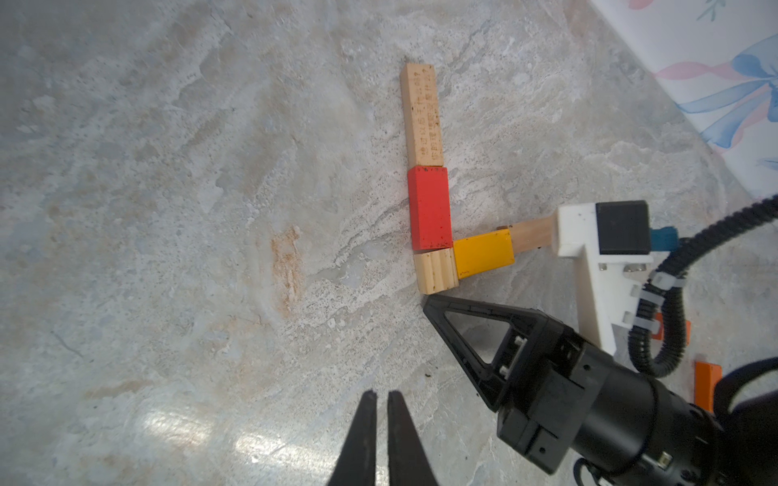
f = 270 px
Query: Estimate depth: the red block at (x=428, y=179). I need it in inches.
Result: Approx. 8.2 inches
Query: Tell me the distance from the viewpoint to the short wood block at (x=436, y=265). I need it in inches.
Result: Approx. 8.2 inches
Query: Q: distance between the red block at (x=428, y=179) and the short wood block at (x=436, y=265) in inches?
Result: Approx. 2.5 inches
